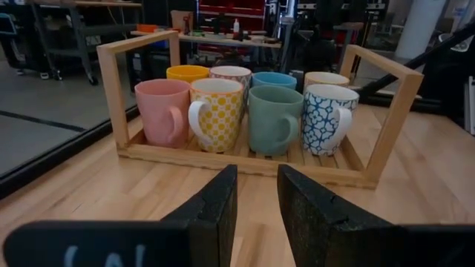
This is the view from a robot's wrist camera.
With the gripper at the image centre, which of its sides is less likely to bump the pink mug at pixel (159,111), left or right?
right
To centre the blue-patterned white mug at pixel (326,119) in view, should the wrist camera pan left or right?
right
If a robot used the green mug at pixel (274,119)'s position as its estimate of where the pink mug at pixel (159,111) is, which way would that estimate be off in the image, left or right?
right
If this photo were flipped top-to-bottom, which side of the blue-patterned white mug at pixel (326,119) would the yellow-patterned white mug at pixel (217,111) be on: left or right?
left
